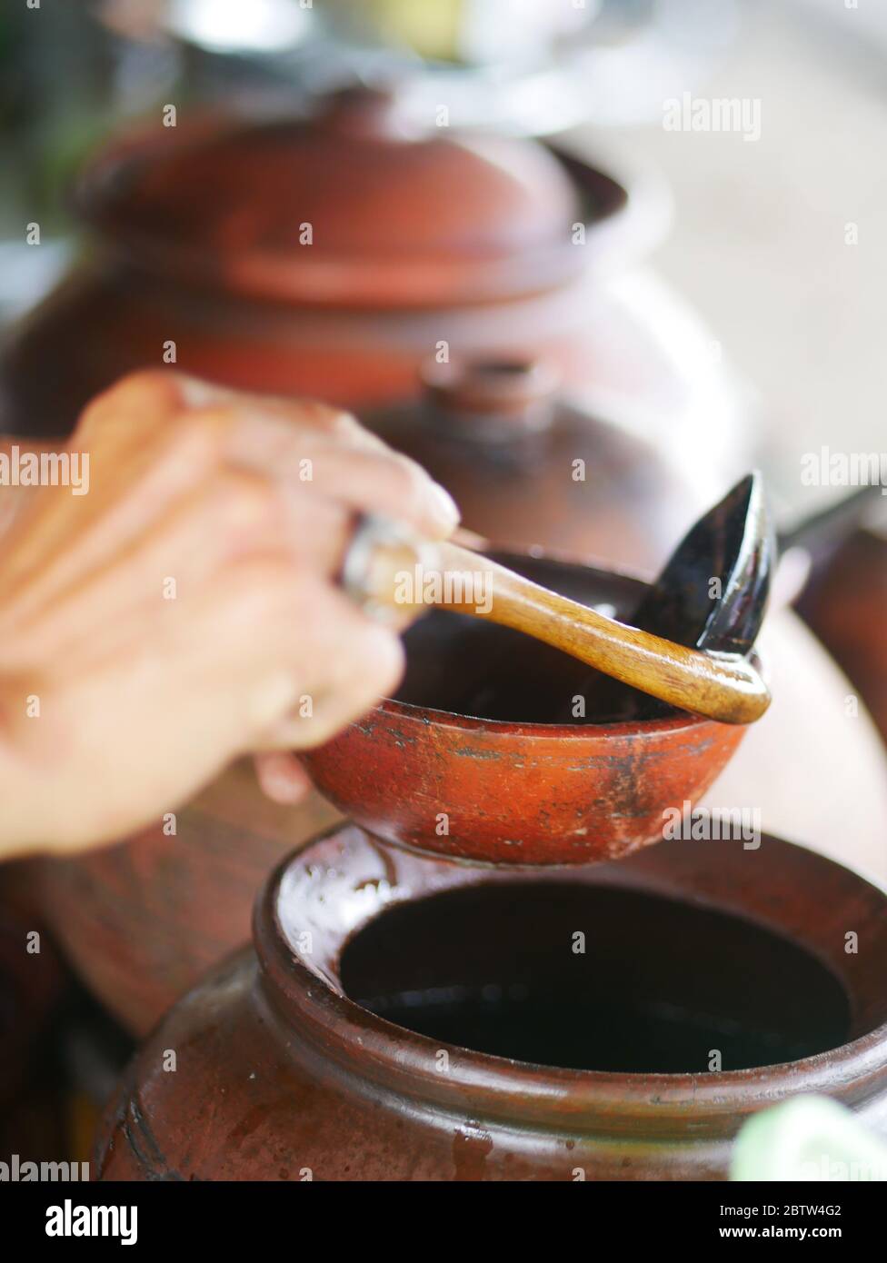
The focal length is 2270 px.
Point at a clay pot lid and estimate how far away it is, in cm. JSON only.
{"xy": [346, 206], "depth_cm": 111.7}
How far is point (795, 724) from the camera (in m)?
0.90
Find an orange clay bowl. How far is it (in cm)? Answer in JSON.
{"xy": [512, 747], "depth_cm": 61.8}
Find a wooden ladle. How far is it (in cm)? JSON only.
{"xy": [566, 619], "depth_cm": 61.7}
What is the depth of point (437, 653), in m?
0.73
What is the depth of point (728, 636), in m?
0.67
